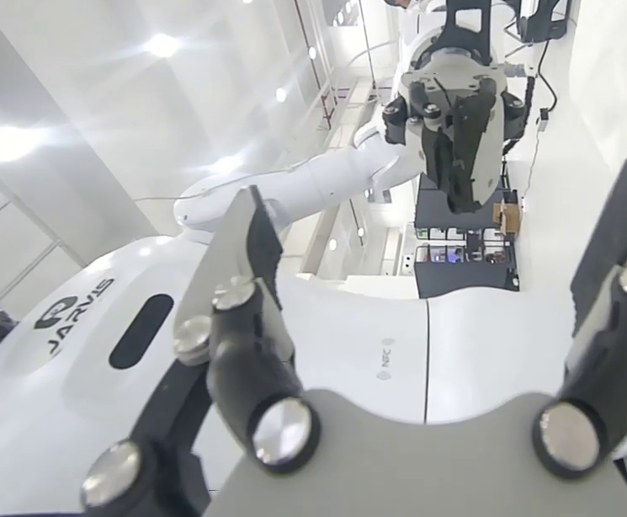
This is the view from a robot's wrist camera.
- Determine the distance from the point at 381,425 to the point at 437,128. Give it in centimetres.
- roughly 16.0 centimetres
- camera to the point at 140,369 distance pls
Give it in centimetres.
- roughly 42.3 centimetres
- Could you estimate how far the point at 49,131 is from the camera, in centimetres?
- roughly 438.1 centimetres
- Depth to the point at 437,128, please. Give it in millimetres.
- roughly 186 millimetres
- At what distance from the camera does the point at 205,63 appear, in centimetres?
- roughly 521.3 centimetres
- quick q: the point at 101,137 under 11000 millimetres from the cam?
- yes
